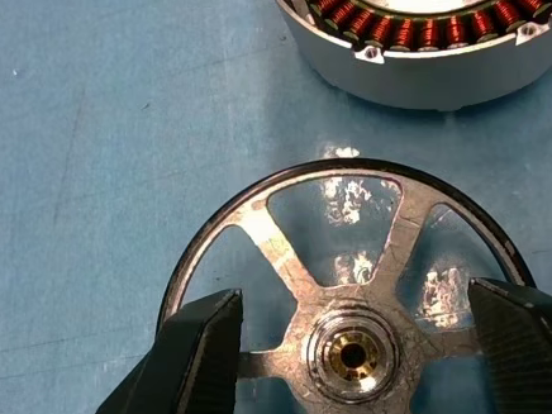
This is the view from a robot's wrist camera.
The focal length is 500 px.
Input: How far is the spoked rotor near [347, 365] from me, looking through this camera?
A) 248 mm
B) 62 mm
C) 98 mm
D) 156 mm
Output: C) 98 mm
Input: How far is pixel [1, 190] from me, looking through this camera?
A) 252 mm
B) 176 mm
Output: B) 176 mm
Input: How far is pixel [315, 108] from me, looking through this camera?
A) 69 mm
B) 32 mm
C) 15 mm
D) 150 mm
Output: D) 150 mm
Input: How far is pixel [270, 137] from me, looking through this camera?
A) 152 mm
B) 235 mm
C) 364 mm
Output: A) 152 mm
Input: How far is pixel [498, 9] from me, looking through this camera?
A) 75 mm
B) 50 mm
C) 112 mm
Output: C) 112 mm
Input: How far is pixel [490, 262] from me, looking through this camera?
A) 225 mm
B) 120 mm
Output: B) 120 mm
